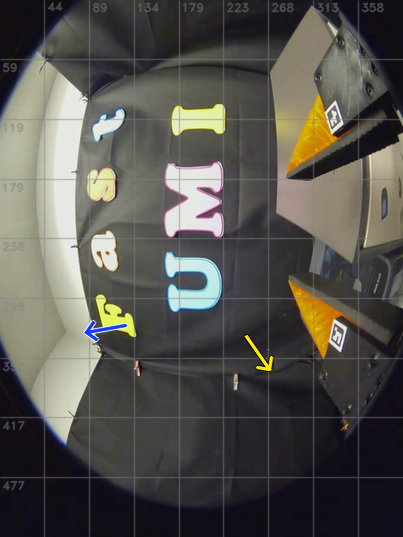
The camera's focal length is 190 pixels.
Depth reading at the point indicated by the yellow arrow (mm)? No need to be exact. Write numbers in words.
One thousand fifty-five millimetres.
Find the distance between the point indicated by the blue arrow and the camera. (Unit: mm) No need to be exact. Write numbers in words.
One thousand three hundred fifty-nine millimetres.
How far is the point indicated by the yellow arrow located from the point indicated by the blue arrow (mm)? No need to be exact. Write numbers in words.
One thousand six hundred sixty-eight millimetres.
